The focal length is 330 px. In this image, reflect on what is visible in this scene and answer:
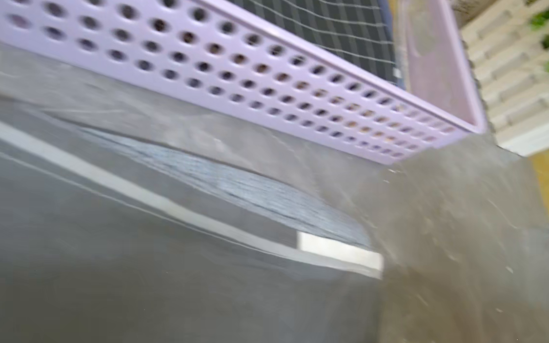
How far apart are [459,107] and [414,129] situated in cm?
5.4

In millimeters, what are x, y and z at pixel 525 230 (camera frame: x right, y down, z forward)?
(343, 79, 470)

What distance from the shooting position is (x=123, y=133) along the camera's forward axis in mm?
187

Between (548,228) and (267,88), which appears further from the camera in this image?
(548,228)

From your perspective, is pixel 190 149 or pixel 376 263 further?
pixel 376 263

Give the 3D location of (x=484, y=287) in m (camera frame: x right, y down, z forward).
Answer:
(0.222, 0.118, 0.355)

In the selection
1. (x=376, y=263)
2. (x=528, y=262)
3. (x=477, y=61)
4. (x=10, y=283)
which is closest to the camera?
(x=10, y=283)

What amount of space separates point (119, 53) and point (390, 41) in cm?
22.1

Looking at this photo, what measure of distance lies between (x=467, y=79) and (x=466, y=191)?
0.163 meters

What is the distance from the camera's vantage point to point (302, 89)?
0.214 m

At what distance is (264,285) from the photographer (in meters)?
0.196

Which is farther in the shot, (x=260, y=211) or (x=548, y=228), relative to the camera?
(x=548, y=228)

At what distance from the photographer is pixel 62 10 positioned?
0.153 meters

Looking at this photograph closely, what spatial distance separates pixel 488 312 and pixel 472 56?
399 millimetres

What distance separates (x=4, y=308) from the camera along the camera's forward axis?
11.2cm

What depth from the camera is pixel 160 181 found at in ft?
0.608

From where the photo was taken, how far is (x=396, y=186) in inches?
12.99

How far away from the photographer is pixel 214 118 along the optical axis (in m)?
0.230

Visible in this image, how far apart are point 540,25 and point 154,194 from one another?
56.9 cm

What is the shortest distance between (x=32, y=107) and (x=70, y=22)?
45 millimetres

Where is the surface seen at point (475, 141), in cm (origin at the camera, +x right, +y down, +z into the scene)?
(27.4, -3.6, 47.9)

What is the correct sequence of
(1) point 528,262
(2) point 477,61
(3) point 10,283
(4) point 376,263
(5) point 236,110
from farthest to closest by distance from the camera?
(2) point 477,61
(1) point 528,262
(4) point 376,263
(5) point 236,110
(3) point 10,283

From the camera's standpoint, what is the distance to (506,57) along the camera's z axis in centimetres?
53.2
